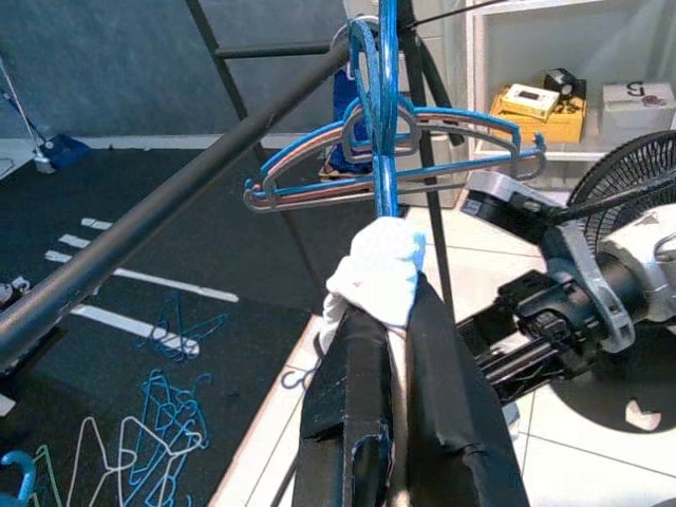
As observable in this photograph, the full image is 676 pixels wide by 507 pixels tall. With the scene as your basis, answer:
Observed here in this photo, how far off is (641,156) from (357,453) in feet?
2.596

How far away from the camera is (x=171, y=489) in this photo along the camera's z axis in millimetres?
976

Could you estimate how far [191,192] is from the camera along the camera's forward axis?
241 millimetres

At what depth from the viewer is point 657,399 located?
2.972 feet

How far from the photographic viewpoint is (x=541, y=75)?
4.570 ft

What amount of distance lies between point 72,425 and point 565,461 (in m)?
1.211

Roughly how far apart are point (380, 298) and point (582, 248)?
19.7 centimetres

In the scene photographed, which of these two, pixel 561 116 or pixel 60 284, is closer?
pixel 60 284

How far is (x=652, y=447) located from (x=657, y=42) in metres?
1.108

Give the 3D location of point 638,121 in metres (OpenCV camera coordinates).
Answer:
(0.826, -0.366, 1.196)

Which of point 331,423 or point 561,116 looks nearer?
point 331,423

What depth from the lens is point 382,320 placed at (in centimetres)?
8.0

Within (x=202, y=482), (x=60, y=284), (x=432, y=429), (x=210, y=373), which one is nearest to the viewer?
(x=432, y=429)

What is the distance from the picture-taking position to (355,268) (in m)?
0.088

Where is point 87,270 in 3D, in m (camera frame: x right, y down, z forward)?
(-0.112, 0.008, 0.188)

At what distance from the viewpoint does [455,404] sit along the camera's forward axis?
0.064 metres

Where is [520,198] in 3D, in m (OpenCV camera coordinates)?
(0.098, -0.030, 0.237)

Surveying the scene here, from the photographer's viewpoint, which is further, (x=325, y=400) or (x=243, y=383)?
(x=243, y=383)

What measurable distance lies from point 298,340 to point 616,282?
40.73 inches

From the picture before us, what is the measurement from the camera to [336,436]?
67mm

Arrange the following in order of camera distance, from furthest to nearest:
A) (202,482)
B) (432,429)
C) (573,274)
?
(202,482) → (573,274) → (432,429)

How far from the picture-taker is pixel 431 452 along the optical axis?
6.2 centimetres

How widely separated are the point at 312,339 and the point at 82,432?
0.647 metres
